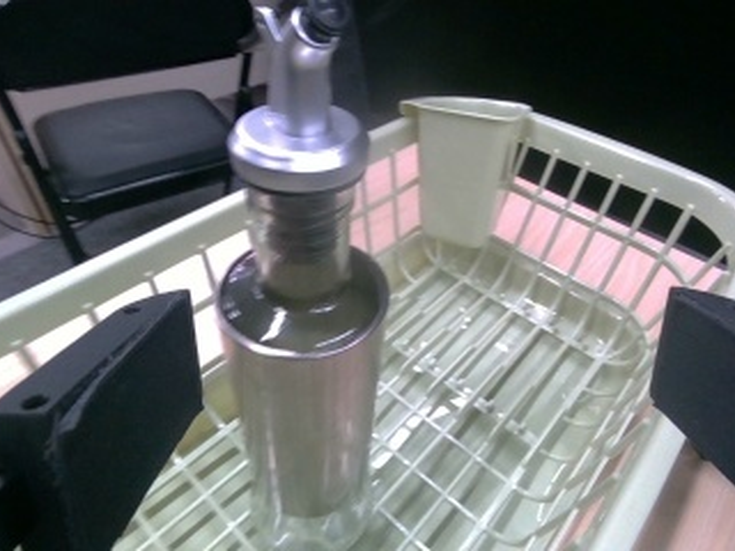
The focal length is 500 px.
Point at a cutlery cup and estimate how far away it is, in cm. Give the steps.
Position in the image: (465, 161)
Endpoints: (455, 243), (468, 99)
Size in the image = √((468 − 455)² + (243 − 99)²) = 145 px
Real size ≈ 10.2 cm
Distance from the camera = focal length × real size ÷ size in the image = 500 × 10.2 ÷ 145 = 35.2 cm
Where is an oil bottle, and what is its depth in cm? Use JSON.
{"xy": [306, 345], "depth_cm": 14.3}
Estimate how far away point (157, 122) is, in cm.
113.0
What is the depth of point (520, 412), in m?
0.329
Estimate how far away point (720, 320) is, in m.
0.078
